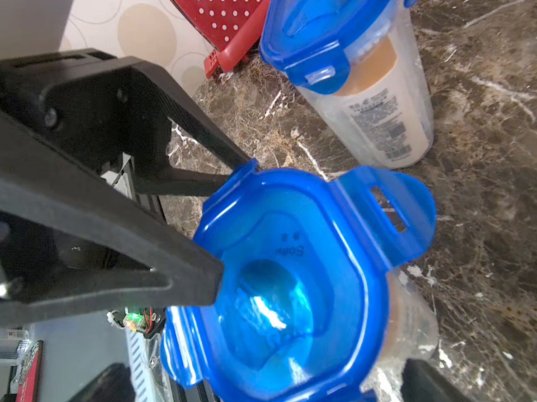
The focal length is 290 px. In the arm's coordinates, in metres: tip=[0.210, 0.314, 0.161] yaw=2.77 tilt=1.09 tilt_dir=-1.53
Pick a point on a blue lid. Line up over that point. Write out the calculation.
Blue lid: pixel (283, 346)
Going straight down, the gripper lands at: (279, 377)
Error right in the image ≈ 0.002 m
Error up in the image ≈ 0.008 m
Image right, in the arm's axes = (cos(yaw), sin(yaw)) = (cos(2.77), sin(2.77)) = (-0.932, 0.363)
Image up, in the arm's axes = (-sin(yaw), cos(yaw)) = (-0.363, -0.932)
Move = error right · image right + error up · image up = 0.002 · (-0.932, 0.363) + 0.008 · (-0.363, -0.932) = (-0.005, -0.007) m
Target = tip + move = (0.210, 0.314) + (-0.005, -0.007) = (0.205, 0.307) m
Distance to move = √((-0.005)² + (-0.007)²) = 0.009 m
Lined up before moving (within 0.02 m)? 0.009 < 0.02, so yes
